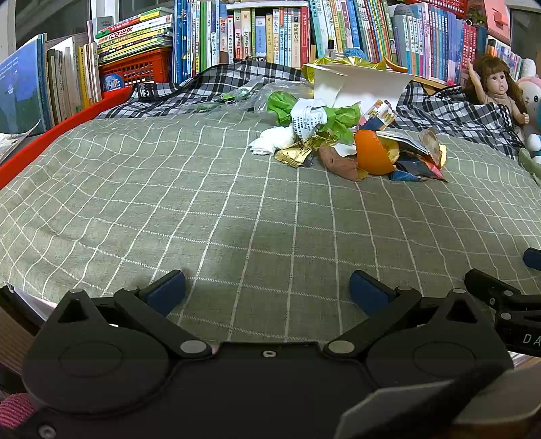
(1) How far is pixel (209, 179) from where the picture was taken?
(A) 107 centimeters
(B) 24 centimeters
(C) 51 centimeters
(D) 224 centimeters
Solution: (B) 24 centimeters
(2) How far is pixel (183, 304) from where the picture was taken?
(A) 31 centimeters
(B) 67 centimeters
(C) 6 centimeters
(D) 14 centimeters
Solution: (D) 14 centimeters
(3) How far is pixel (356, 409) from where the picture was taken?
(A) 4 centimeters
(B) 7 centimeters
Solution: (A) 4 centimeters
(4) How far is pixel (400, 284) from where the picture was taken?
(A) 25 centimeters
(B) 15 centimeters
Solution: (B) 15 centimeters
